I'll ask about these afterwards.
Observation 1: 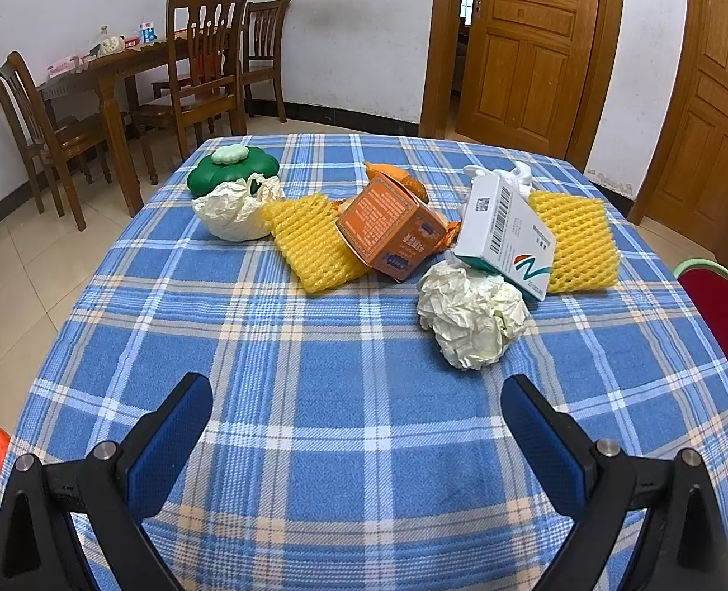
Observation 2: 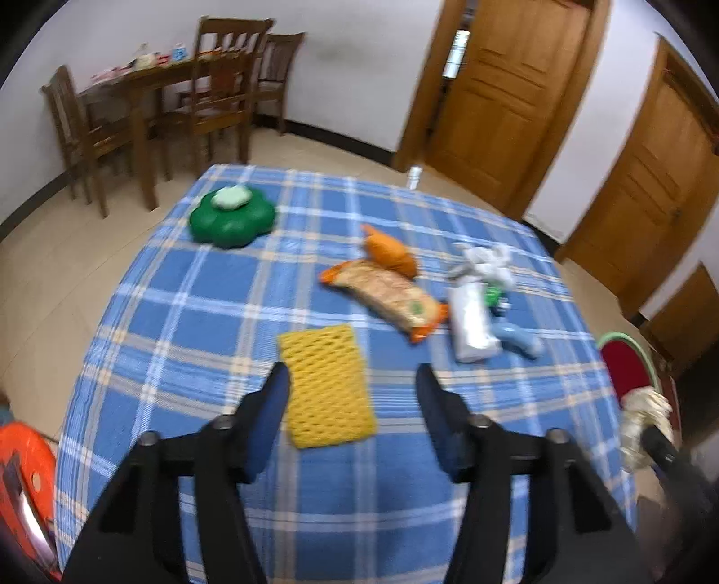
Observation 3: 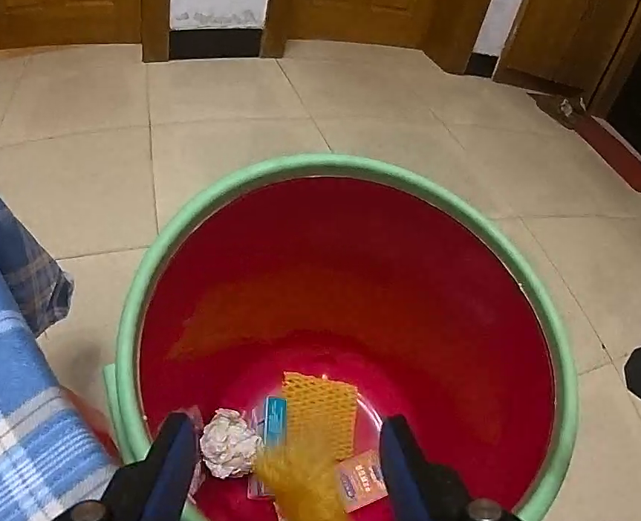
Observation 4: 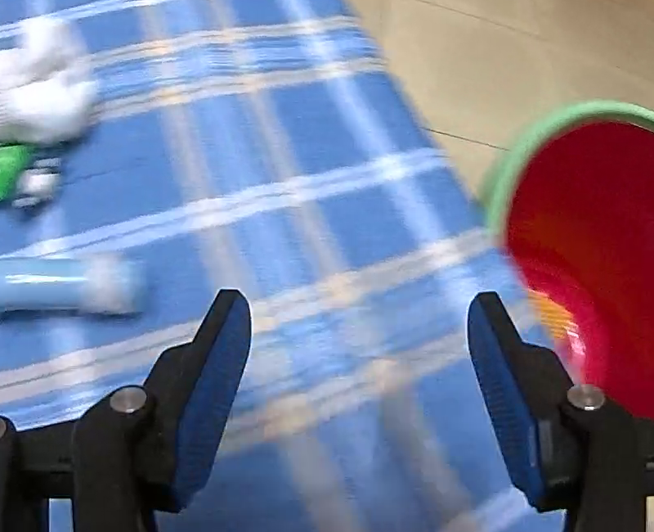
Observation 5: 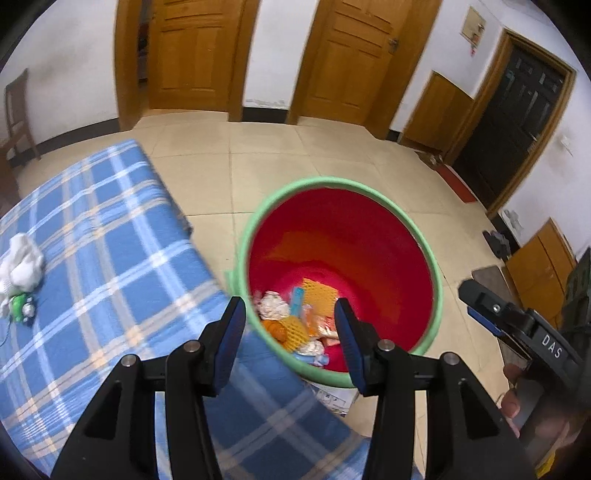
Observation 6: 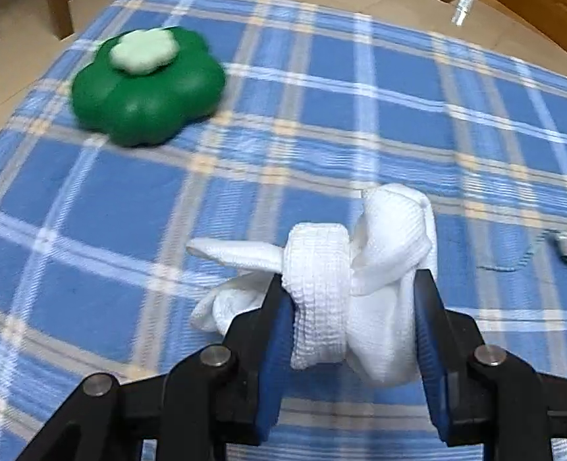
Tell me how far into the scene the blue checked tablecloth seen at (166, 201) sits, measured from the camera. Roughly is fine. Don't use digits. Nineteen centimetres.
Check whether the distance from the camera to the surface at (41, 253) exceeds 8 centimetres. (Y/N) Y.
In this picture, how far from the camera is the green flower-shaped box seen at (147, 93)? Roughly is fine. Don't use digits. Twenty centimetres.
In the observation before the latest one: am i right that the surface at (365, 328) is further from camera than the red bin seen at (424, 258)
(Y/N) N.
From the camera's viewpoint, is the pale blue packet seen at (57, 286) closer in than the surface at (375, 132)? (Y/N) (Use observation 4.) Y.
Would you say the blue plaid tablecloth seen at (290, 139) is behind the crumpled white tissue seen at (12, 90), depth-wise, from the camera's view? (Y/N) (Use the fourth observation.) Y.
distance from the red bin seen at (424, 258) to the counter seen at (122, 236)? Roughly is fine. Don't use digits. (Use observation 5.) Thirty-four centimetres.
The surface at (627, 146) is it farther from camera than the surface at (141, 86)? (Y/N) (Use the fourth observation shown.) Y.
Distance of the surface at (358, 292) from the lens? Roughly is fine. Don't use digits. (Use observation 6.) Eleven centimetres.
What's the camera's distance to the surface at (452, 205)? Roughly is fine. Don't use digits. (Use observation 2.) Forty centimetres.
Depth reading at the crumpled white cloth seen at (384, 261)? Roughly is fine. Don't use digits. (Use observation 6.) Eleven centimetres.
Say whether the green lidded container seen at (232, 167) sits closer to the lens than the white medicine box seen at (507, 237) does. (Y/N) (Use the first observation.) N.
